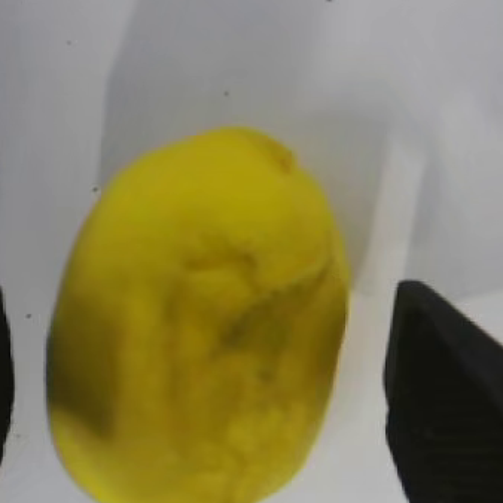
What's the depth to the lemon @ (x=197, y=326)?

11.3 centimetres

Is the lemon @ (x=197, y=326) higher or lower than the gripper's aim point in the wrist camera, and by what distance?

0.6 centimetres up

